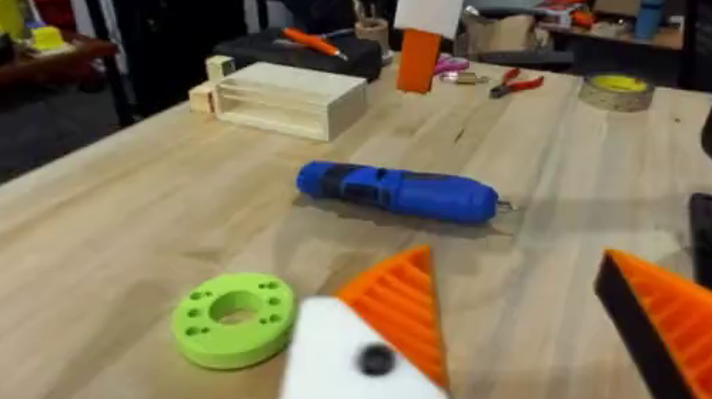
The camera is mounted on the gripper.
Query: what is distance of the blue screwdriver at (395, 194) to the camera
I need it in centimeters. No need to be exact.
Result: approximately 51cm
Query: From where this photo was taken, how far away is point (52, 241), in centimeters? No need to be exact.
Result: approximately 51cm
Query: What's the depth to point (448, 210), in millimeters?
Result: approximately 490mm
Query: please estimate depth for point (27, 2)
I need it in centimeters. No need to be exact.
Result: approximately 158cm
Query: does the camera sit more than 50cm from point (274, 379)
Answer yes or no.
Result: no
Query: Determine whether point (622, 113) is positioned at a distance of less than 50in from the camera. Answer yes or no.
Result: yes
